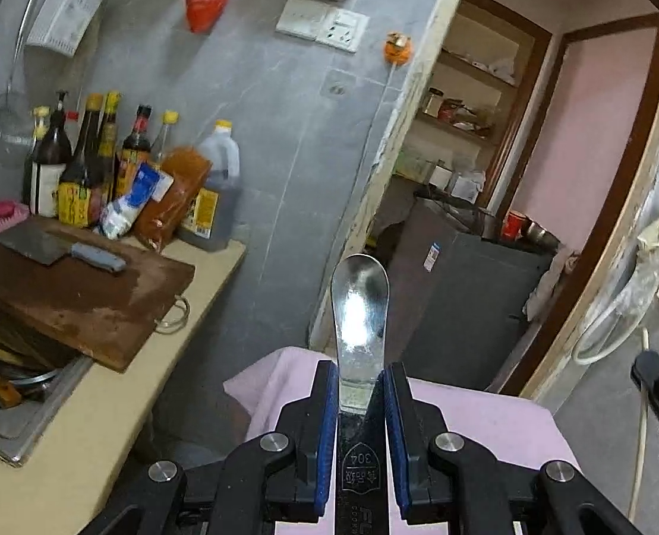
Query: What's the camera depth reading for the kitchen counter at (68, 434) (millimeters)? A rough figure will do.
Result: I'd estimate 260mm.
Query: Along the optical axis, what's the offset from the surface at (255, 59) to the surface at (568, 263) (millimeters)? A rough figure will do.
Result: That's about 484mm.
Query: camera to the pink tablecloth at (271, 369) distance pls
[millimeters] A rough figure will do.
Result: The camera is 493mm from the pink tablecloth at (271, 369).
Query: Which one is less deep in the scene, the surface at (333, 19) or the surface at (607, 149)?
Result: I'd say the surface at (333, 19).
Query: How far from the camera would you say the surface at (159, 286) is (millimeters)? A rough figure will do.
Result: Maybe 497mm.
